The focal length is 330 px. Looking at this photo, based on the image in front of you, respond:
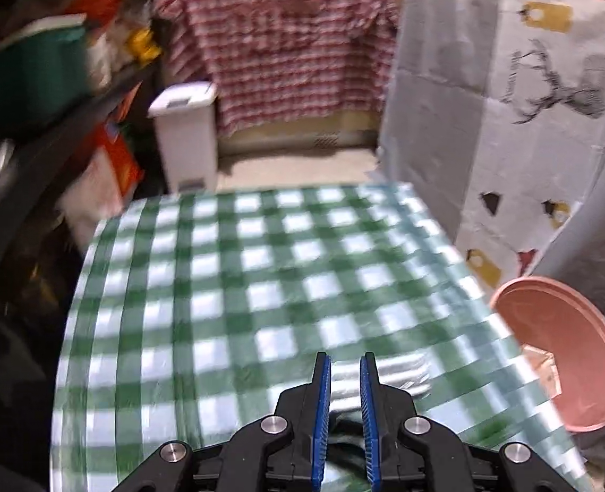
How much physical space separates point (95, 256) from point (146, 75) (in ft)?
2.20

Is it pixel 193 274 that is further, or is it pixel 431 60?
pixel 431 60

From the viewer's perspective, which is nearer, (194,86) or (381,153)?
(194,86)

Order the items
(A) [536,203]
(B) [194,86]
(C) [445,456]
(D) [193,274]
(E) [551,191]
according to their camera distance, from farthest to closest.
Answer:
(B) [194,86], (A) [536,203], (E) [551,191], (D) [193,274], (C) [445,456]

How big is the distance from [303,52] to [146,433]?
45.26 inches

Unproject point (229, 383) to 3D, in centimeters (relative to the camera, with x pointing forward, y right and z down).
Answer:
(25.3, -6.4, 11.3)

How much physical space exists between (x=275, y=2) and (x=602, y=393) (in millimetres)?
1290

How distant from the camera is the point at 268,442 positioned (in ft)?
0.22

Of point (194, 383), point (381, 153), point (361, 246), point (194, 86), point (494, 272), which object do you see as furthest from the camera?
point (381, 153)

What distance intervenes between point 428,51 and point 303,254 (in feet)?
2.62

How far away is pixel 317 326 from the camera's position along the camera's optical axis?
30.0 cm

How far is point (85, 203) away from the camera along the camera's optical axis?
19.38 inches

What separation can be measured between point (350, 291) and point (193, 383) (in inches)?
7.14

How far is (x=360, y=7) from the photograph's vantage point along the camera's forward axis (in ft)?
2.92

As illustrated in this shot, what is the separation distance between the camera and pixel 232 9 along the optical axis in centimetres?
85.1

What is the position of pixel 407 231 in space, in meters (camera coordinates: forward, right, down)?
(0.412, 0.136, -0.020)

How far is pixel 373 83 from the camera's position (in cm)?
110.7

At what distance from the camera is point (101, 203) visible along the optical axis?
1.827 ft

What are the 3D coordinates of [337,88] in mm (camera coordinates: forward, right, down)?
(1098, 111, -580)

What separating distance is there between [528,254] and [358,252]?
0.45 metres

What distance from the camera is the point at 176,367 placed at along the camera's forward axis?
26.2cm

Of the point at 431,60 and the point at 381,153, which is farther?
the point at 381,153

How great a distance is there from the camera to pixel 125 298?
320mm
